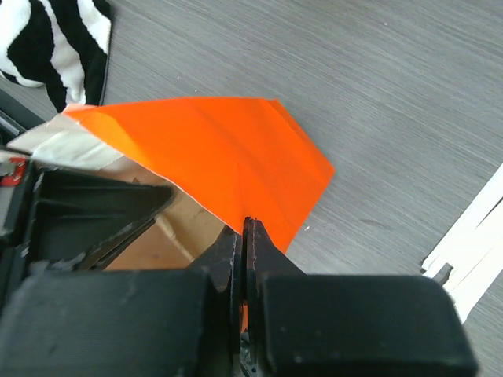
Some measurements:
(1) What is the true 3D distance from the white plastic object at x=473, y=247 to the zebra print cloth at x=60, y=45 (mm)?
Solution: approx 610 mm
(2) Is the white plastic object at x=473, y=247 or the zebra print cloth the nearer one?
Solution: The white plastic object, by the look of it.
